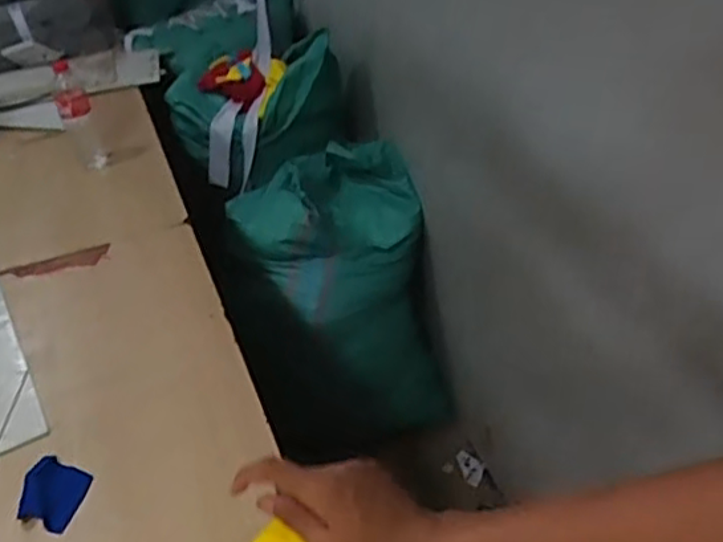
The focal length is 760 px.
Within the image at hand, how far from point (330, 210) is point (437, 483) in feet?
2.261

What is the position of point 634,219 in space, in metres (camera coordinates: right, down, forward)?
(0.354, -0.067, 0.989)

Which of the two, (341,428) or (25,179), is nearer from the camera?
(25,179)

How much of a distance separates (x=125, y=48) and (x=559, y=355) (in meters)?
1.661

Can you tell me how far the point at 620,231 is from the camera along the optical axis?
1025 mm

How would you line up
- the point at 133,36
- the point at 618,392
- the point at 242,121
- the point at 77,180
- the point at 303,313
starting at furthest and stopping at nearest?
the point at 133,36
the point at 242,121
the point at 303,313
the point at 77,180
the point at 618,392

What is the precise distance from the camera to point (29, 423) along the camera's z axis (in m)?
0.987

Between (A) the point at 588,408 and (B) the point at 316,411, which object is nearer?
(A) the point at 588,408

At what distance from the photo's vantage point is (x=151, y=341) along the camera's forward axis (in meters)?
1.119

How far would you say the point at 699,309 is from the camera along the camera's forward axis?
0.949 metres

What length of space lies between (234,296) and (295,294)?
141 millimetres

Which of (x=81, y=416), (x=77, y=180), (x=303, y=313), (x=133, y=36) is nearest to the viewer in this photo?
(x=81, y=416)

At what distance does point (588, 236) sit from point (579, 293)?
0.199m

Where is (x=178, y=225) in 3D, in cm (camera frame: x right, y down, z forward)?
(-32.6, -8.0, 134.9)

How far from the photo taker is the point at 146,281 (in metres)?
1.227

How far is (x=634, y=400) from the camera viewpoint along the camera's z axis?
118.1cm

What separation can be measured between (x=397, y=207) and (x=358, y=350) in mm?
359

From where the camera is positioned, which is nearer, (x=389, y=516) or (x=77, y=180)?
(x=389, y=516)

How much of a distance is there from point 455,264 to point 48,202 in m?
0.928

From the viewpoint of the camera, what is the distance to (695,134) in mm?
803

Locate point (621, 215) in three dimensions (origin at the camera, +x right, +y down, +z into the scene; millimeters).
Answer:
(338, -72, 992)

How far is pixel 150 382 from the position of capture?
1047 millimetres

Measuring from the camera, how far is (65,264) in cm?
128.1
